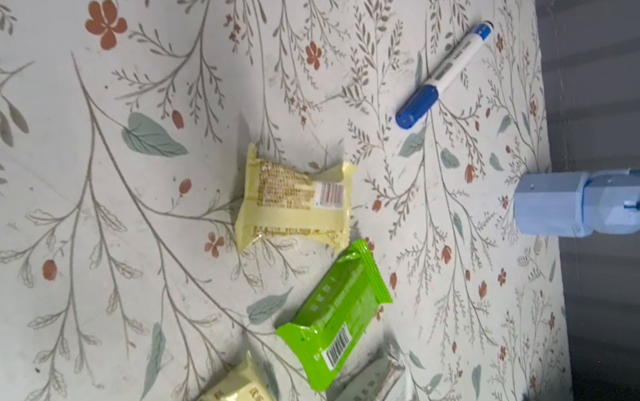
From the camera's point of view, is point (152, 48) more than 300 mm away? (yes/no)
no
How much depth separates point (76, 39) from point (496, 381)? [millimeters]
283 mm
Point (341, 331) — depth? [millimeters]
253 mm
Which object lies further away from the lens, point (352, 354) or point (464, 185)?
point (464, 185)
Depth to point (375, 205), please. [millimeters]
300 mm
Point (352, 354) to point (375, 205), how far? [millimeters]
100 mm
